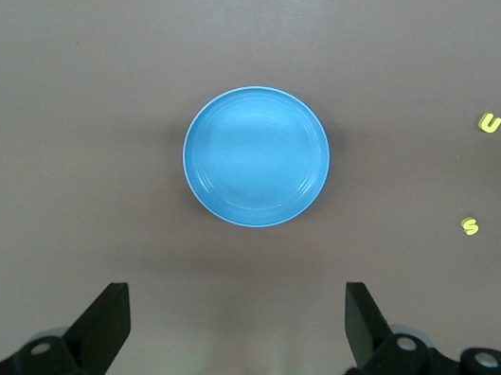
> Is the blue plate's width bigger than 8 cm? Write 1 for yes and 0 for no.
1
